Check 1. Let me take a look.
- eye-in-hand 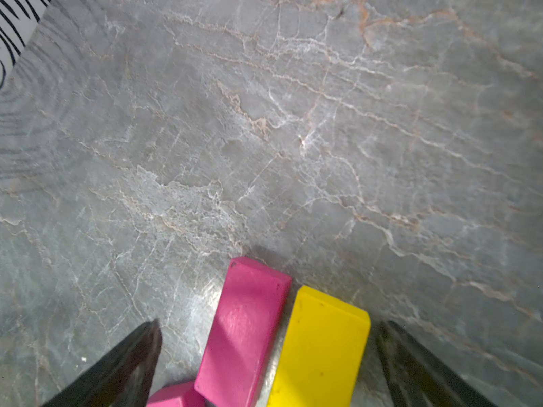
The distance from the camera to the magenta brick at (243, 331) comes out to 10.6 cm.
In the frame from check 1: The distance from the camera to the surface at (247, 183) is 12.7 cm.
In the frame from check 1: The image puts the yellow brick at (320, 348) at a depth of 9.4 cm.
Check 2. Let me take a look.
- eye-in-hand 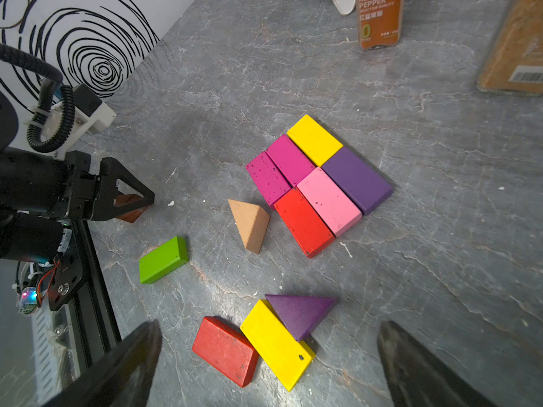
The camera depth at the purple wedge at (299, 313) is 17.4 cm.
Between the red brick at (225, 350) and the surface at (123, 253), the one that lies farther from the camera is the surface at (123, 253).
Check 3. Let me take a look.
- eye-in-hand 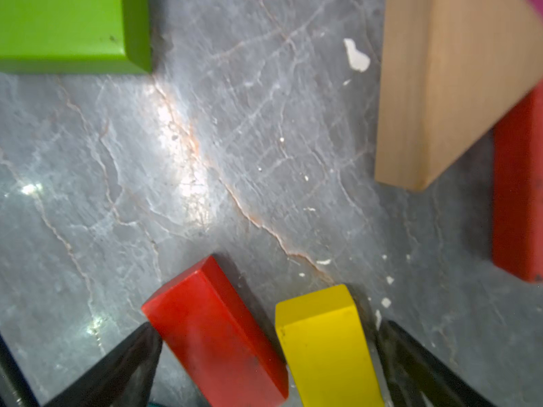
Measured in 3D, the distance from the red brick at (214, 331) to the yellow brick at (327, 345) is 4.1 cm.
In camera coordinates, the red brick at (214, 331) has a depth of 8.4 cm.
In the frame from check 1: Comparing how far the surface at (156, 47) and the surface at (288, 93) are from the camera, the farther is the surface at (156, 47).
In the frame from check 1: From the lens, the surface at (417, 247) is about 9.8 cm away.
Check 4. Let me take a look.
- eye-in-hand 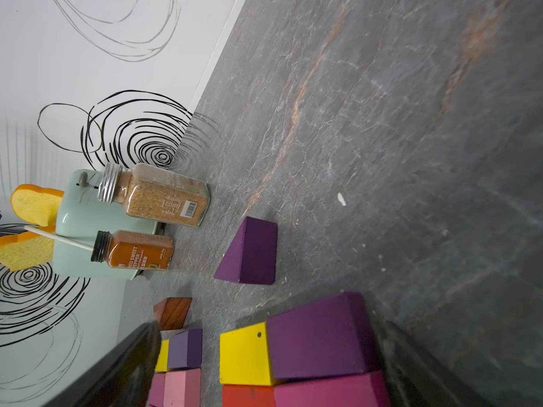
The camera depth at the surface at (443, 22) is 10.7 cm.
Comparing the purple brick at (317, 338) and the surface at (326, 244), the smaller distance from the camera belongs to the purple brick at (317, 338).
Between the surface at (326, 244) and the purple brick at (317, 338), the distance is 4.6 cm.
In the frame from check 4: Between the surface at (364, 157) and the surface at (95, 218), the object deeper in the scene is the surface at (95, 218).
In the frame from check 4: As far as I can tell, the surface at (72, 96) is 45.9 cm from the camera.
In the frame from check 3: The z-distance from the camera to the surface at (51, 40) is 7.0 cm.
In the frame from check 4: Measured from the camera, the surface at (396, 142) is 11.3 cm away.
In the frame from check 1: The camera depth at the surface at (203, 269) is 13.0 cm.
